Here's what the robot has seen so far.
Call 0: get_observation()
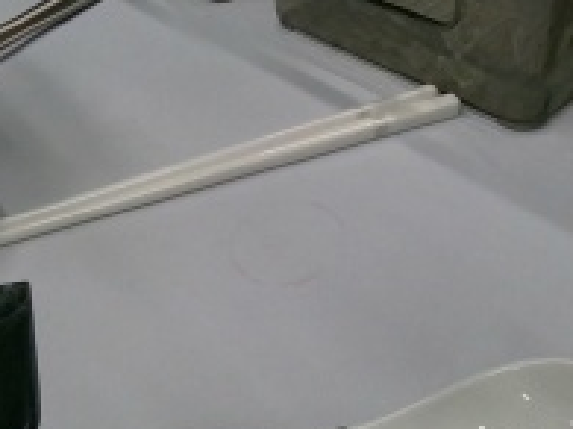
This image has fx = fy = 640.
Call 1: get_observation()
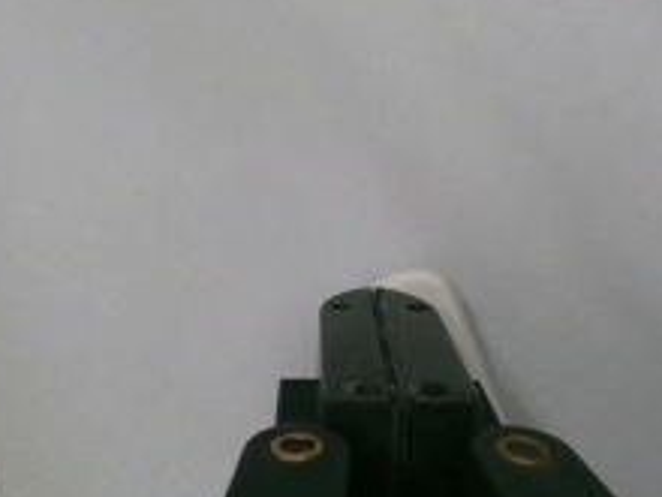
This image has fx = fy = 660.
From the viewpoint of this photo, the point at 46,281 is 13.5cm away.
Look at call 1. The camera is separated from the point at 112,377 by 12.3cm.
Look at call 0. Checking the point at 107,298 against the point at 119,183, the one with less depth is the point at 107,298.
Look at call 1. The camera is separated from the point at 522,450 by 6.8cm.
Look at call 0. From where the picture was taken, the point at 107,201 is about 24.5cm away.
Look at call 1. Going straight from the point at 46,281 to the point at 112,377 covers 2.8cm.
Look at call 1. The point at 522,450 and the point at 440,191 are 6.9cm apart.
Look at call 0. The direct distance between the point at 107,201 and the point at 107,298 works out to 5.0cm.
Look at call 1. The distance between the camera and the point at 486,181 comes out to 12.8cm.
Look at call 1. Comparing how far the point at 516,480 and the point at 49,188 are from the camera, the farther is the point at 49,188.
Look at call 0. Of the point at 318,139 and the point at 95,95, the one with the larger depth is the point at 95,95.
